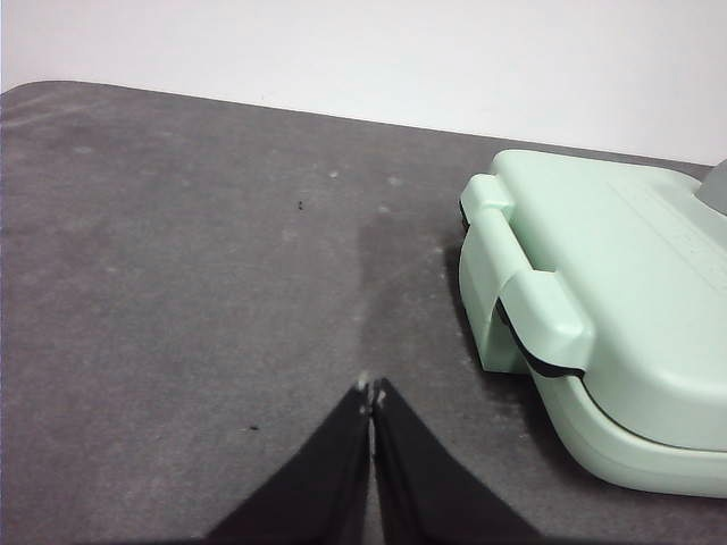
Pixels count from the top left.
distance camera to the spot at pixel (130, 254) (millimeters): 359
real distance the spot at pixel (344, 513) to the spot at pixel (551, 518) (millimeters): 190
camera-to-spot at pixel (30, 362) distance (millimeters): 267
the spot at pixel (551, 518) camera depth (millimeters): 236
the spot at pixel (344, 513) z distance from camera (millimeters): 83
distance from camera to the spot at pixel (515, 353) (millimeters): 290
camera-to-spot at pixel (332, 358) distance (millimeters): 303
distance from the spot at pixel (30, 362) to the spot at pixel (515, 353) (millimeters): 257
